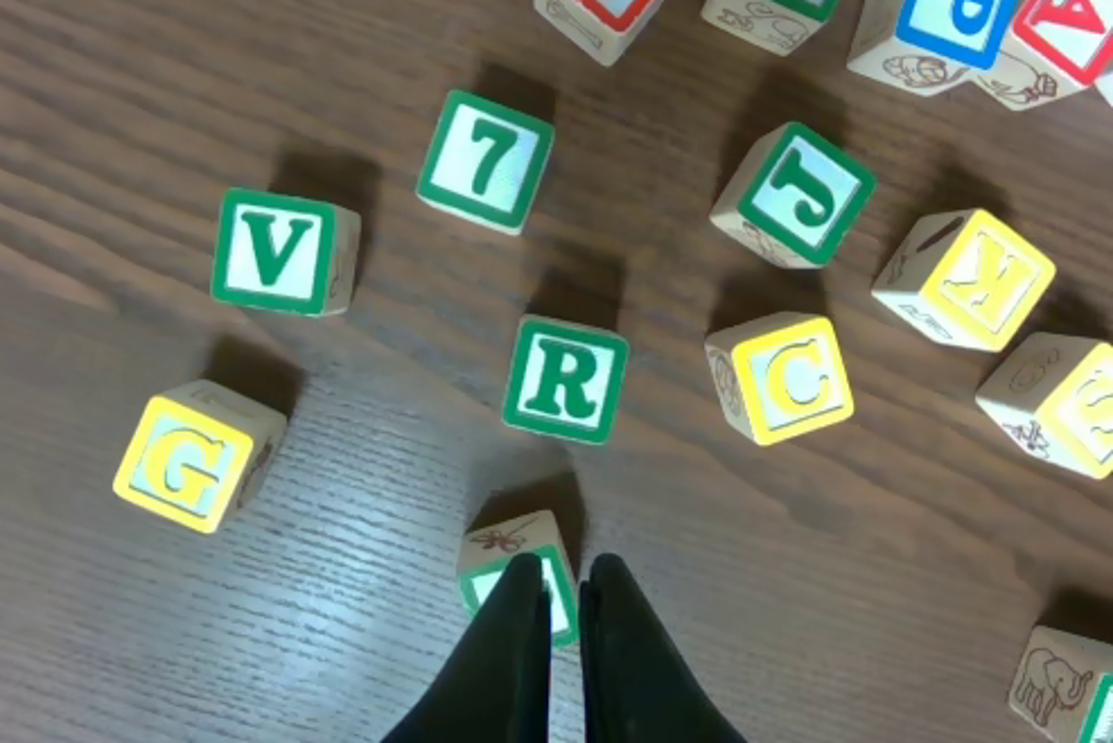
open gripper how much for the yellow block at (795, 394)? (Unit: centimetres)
That'd be about 3.0 cm.
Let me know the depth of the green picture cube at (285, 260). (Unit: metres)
It's roughly 0.192 m from the lens.
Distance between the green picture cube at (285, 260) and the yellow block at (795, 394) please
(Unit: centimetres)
14.2 cm
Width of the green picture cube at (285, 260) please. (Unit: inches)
1.4 in or so.
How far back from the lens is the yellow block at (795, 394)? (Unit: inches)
About 8.0 in.
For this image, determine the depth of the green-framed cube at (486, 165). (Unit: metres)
Somewhere near 0.193 m.
